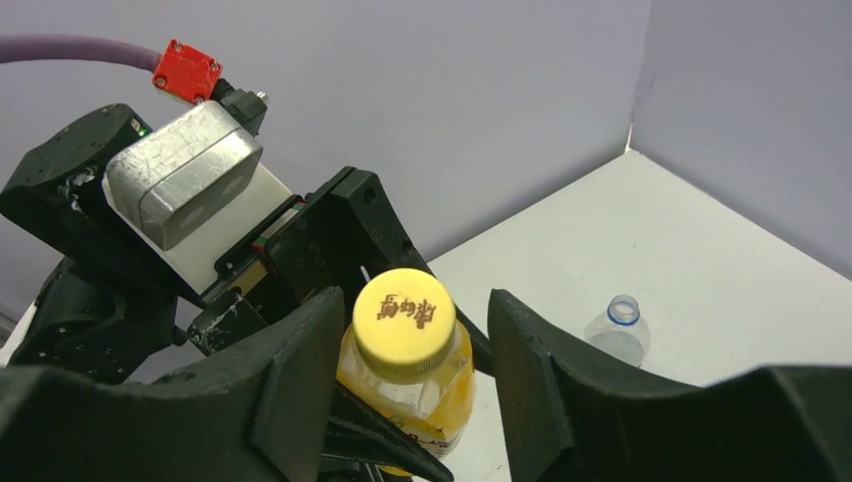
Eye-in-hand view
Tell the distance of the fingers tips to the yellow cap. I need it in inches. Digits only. 1.1
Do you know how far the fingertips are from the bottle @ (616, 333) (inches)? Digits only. 14.7
